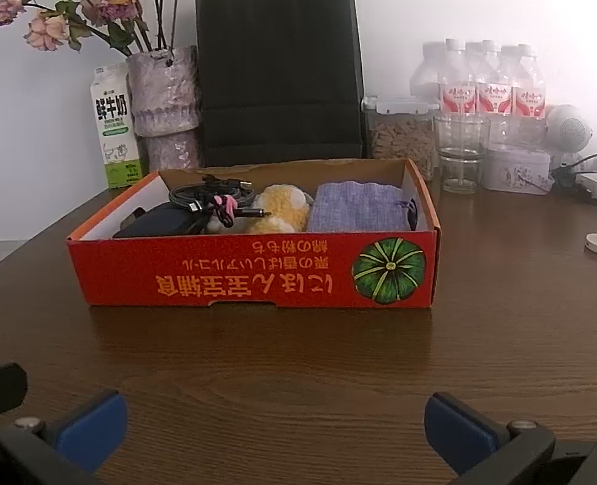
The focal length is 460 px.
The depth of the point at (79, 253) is 393 mm.
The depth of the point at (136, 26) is 695 mm.
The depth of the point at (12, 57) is 871 mm.
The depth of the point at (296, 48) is 662 mm.
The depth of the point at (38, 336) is 378 mm.
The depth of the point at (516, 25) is 662 mm.
